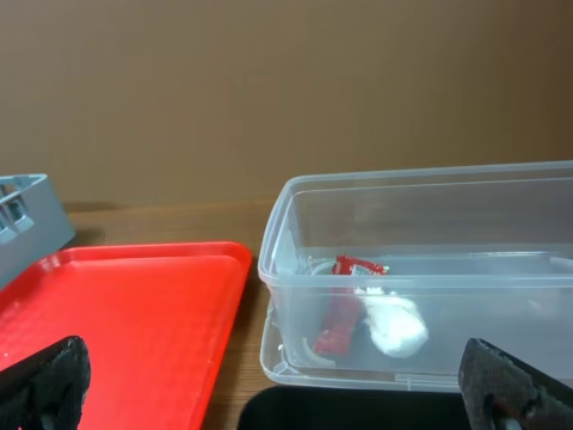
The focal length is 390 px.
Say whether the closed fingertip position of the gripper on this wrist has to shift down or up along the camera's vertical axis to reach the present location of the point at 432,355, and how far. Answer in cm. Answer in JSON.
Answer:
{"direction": "down", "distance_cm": 6.4}

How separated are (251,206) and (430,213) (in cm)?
28.6

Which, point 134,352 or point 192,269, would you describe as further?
point 192,269

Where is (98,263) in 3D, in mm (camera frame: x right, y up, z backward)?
(-247, -63, -499)

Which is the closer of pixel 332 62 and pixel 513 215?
pixel 513 215

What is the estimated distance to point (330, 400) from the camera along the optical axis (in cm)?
24.6

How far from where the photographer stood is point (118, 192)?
25.80 inches

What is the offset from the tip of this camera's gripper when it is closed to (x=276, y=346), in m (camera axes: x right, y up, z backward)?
(-0.006, -0.078, -0.236)

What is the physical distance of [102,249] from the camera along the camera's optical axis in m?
0.504

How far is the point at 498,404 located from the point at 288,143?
52.9cm

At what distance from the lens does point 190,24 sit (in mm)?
522

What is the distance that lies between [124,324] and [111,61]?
388mm

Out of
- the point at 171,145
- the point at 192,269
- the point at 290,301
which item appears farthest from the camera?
the point at 171,145

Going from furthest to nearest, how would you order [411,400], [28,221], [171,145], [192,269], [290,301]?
[171,145], [28,221], [192,269], [290,301], [411,400]

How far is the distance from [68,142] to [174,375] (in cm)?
47.6

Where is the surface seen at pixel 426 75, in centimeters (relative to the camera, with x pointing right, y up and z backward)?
(18.9, 18.8, -52.5)

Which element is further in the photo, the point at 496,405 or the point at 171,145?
the point at 171,145

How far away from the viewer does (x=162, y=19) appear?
523mm

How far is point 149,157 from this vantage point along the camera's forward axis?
2.034 feet

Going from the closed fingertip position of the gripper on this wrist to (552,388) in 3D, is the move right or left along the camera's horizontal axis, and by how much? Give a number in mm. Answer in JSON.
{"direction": "right", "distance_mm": 50}

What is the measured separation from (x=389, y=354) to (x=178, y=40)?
1.583 ft

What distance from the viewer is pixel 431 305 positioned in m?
0.253

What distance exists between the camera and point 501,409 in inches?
3.17

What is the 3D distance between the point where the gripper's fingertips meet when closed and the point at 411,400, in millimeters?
180

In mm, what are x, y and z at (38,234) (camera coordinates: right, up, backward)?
(-341, -27, -519)

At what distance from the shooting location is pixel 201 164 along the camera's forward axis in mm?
617

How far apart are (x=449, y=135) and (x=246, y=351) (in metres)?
0.419
